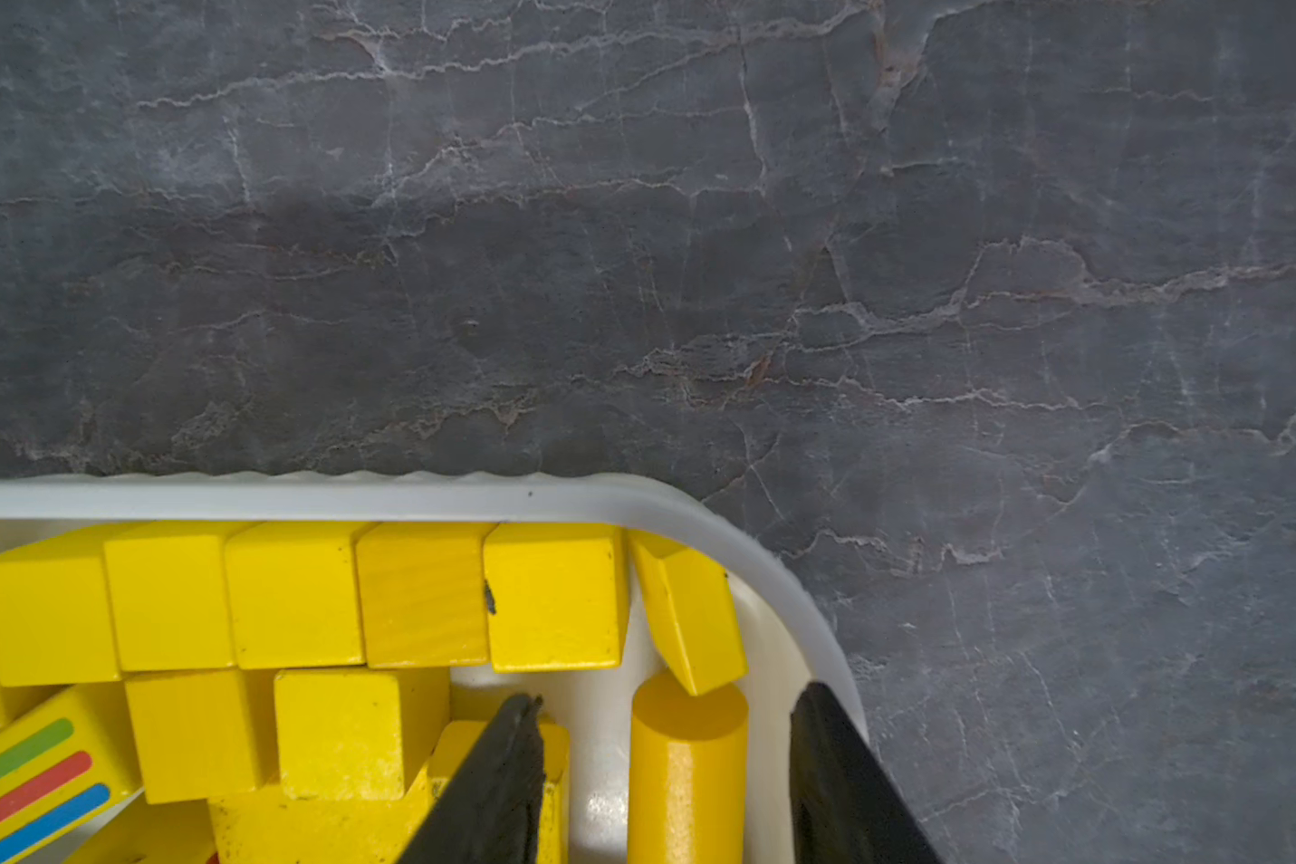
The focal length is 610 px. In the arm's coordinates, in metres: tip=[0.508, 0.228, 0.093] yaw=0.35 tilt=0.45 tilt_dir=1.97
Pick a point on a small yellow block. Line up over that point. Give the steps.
Small yellow block: pixel (555, 565)
Going straight down, the gripper lands at: (666, 621)
Offset right in the image ≈ -0.025 m
Offset up in the image ≈ 0.012 m
Image right, in the arm's axes = (cos(yaw), sin(yaw)) = (cos(0.35), sin(0.35)) = (0.939, 0.343)
Image up, in the arm's axes = (-sin(yaw), cos(yaw)) = (-0.343, 0.939)
Move = offset right × image right + offset up × image up = -0.025 × (0.939, 0.343) + 0.012 × (-0.343, 0.939) = (-0.028, 0.003) m
New position = tip + move = (0.508, 0.228) + (-0.028, 0.003) = (0.480, 0.231) m
Distance to move = √((-0.028)² + 0.003²) = 0.028 m
Lined up before moving (within 0.02 m)? 0.028 ≥ 0.02, so no
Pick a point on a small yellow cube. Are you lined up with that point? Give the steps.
Small yellow cube: pixel (289, 561)
Going straight down, the gripper lands at: (666, 621)
Offset right in the image ≈ -0.089 m
Offset up in the image ≈ 0.012 m
Image right, in the arm's axes = (cos(yaw), sin(yaw)) = (cos(0.35), sin(0.35)) = (0.939, 0.343)
Image up, in the arm's axes = (-sin(yaw), cos(yaw)) = (-0.343, 0.939)
Move = offset right × image right + offset up × image up = -0.089 × (0.939, 0.343) + 0.012 × (-0.343, 0.939) = (-0.088, -0.019) m
New position = tip + move = (0.508, 0.228) + (-0.088, -0.019) = (0.420, 0.209) m
Distance to move = √((-0.088)² + (-0.019)²) = 0.090 m
Lined up (within 0.02 m)? 0.090 ≥ 0.02, so no
